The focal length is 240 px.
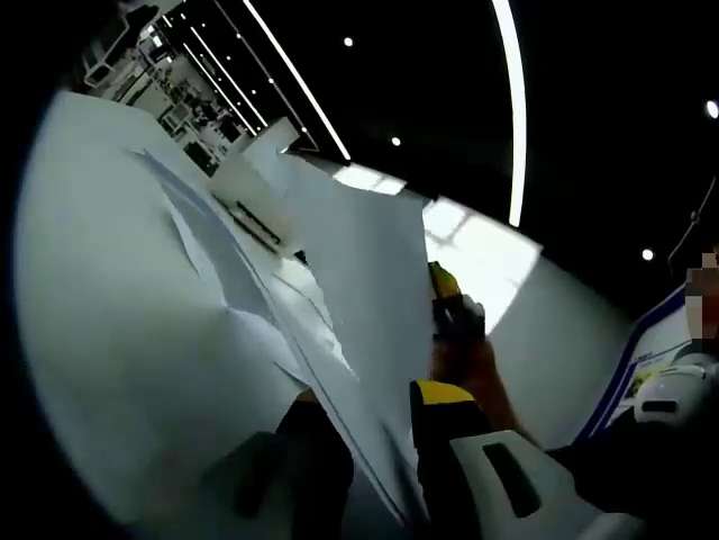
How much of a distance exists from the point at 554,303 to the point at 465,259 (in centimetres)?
129.4

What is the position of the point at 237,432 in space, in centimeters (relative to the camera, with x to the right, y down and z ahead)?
(-7.7, 8.9, 9.1)

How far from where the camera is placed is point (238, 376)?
0.447ft

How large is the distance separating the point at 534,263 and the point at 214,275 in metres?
3.21

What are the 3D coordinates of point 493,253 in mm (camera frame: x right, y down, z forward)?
(1512, -222, 2822)

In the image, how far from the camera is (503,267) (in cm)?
268.3

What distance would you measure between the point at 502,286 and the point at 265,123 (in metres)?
6.67

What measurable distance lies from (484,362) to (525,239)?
123.94 inches

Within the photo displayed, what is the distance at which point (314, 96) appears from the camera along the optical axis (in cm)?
306.1

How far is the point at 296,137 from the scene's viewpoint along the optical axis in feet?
16.67

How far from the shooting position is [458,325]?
1.002ft

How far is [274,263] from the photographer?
59.4 cm

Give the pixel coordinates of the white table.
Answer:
(102,294)

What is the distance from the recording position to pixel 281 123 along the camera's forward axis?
451.6 cm

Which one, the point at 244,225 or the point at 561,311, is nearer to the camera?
the point at 244,225

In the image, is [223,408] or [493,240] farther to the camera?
[493,240]

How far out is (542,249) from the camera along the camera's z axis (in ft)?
8.59

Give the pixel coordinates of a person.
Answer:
(674,429)

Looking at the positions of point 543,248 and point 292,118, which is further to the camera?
point 292,118
